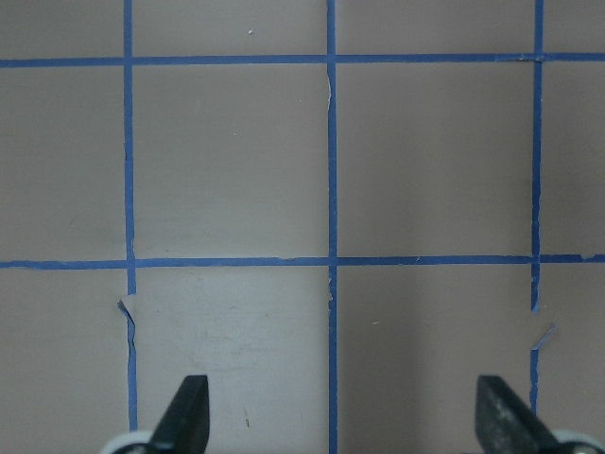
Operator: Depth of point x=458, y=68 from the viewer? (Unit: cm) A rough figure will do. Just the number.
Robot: 51
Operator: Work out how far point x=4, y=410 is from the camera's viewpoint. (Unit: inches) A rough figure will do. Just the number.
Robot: 21
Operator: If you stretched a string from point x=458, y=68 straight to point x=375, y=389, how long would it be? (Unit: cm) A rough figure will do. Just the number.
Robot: 39
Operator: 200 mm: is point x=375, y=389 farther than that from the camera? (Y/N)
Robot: Y
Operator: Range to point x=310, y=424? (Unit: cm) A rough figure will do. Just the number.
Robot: 53
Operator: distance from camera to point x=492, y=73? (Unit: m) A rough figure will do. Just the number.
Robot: 0.52
